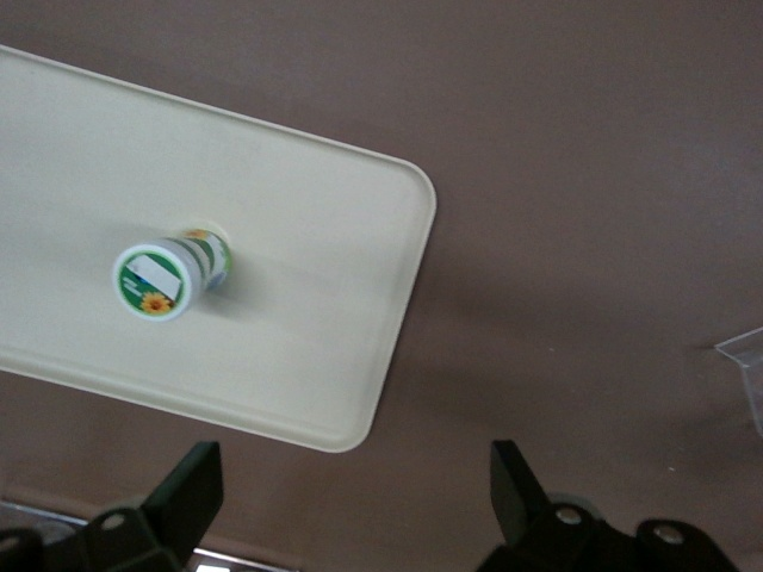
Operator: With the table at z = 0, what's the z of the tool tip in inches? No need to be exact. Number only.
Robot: 10
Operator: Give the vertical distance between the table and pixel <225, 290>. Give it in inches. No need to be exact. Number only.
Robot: 0
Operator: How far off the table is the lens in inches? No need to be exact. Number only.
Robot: 15
